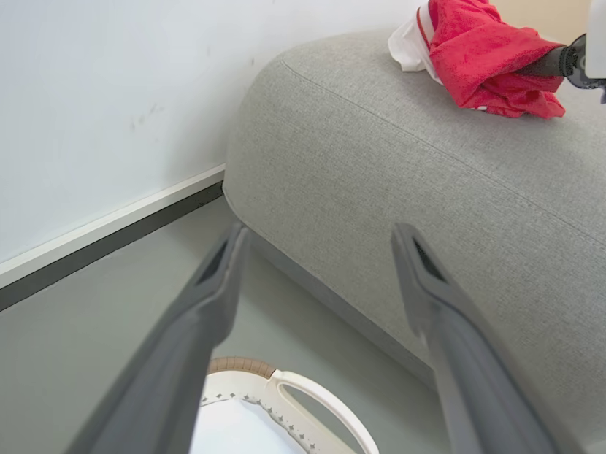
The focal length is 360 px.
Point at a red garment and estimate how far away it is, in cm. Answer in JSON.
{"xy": [486, 52], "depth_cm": 33.6}
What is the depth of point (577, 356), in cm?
31.2
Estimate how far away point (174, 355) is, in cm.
6.6
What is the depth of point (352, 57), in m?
0.431
